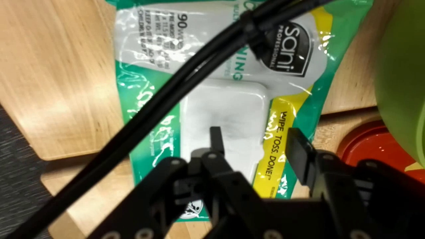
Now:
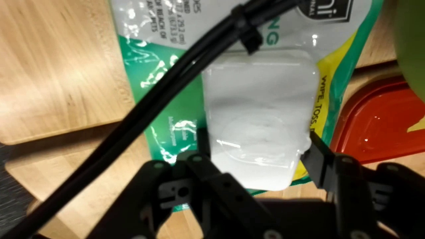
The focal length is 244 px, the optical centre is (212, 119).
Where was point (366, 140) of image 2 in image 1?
hidden
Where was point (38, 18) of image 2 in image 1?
[81, 65]
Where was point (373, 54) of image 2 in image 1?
[363, 98]
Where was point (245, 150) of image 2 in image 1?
hidden
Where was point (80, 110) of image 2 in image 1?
[106, 135]
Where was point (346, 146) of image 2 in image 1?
hidden
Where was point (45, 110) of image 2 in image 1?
[78, 134]
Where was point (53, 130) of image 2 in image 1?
[82, 150]
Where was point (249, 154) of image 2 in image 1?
hidden
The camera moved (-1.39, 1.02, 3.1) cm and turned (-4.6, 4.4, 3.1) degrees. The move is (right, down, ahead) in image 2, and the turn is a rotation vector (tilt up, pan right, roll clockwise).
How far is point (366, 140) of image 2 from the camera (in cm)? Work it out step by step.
Same point in image 1: hidden, so can't triangulate
Estimated depth ≈ 27.3 cm
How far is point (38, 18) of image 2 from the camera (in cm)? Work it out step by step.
Same point in image 1: (81, 65)
Lens distortion: small
With the camera's turn undone = (81, 65) rotated by (4.6, -4.4, -3.1) degrees = (49, 49)
Shift in y = 49 − 18 = 31 px
Pixels from centre = 49 − 119 = -70 px
Depth = (focal length × move down − pixels from centre × move ahead) / shift = (244 × 1.02 − (-70) × 3.1) / 31 = (248.88 − (-217)) / 31 = 465.88 / 31 = 15.0 cm
